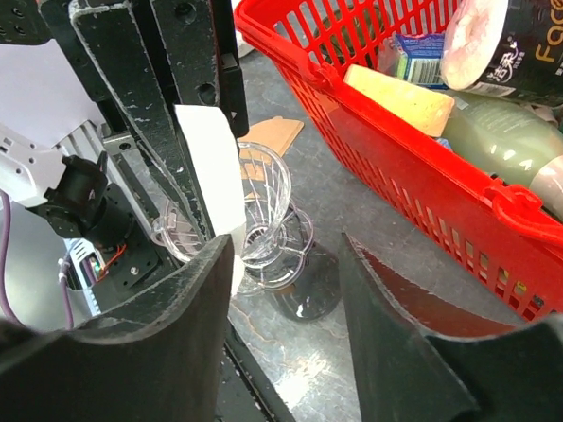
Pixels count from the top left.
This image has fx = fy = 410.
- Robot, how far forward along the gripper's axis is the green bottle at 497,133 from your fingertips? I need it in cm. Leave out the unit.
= 19.9
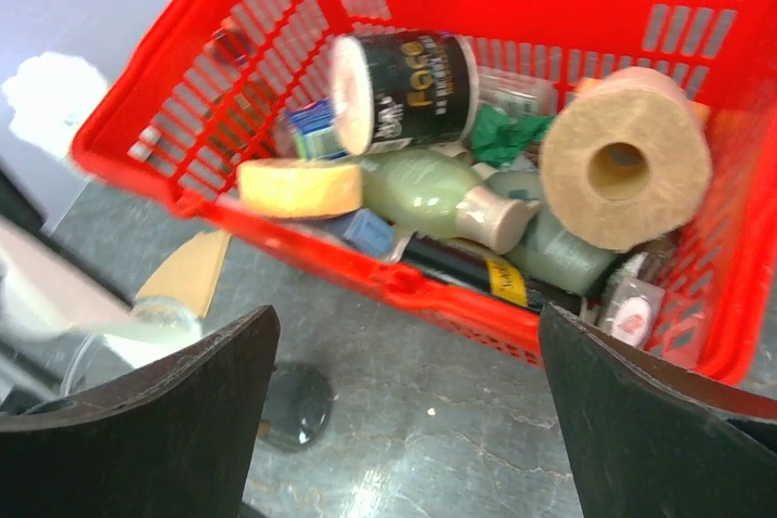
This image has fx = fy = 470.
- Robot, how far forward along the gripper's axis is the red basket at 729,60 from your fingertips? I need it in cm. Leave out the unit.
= 26.1
